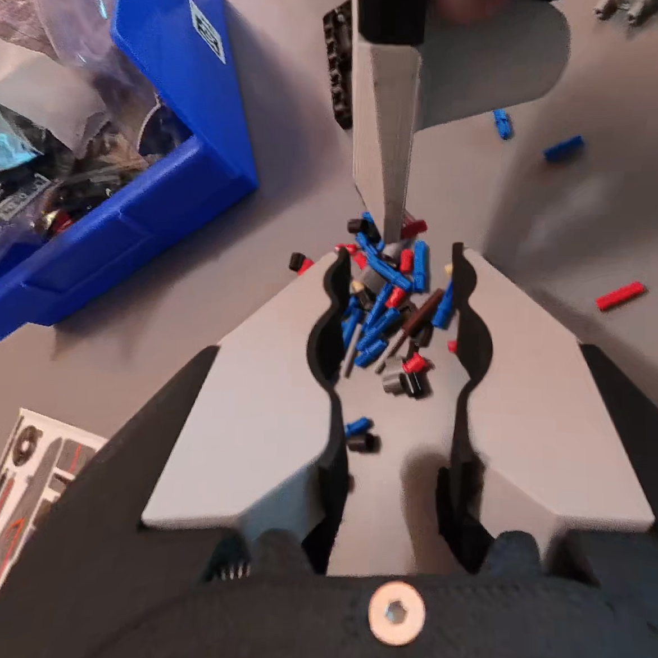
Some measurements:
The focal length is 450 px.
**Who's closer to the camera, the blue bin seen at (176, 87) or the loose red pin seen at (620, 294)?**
It looks like the loose red pin is nearer.

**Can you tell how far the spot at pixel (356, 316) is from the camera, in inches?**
Roughly 7.9 in from the viewpoint.

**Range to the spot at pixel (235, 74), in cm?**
Maybe 33.2 cm.

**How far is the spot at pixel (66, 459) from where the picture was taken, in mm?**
Looks like 289 mm.

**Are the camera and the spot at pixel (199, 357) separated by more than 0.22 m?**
No

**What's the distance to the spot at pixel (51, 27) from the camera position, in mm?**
207 mm, roughly.

